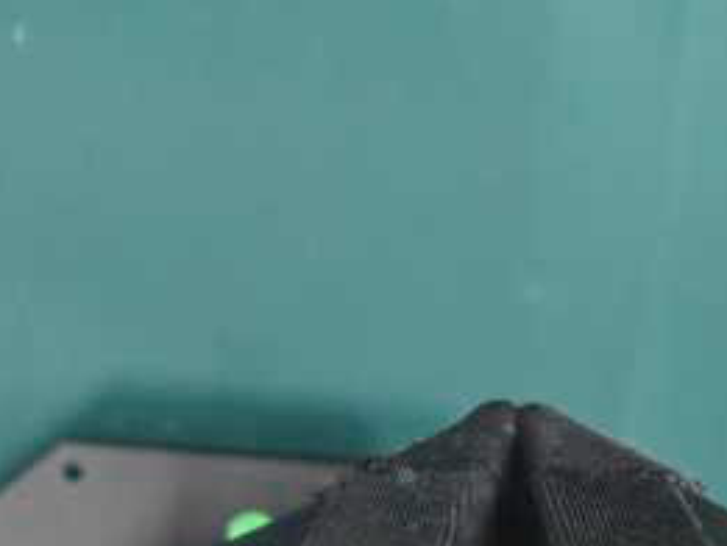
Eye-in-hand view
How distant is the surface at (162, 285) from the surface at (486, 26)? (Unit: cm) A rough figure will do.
approximately 10 cm

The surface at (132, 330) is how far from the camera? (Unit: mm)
approximately 440 mm

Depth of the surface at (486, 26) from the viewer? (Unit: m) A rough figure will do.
approximately 0.43 m

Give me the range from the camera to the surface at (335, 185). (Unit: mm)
approximately 434 mm

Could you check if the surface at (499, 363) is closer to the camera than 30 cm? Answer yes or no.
no

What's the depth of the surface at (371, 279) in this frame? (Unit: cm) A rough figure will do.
approximately 44 cm

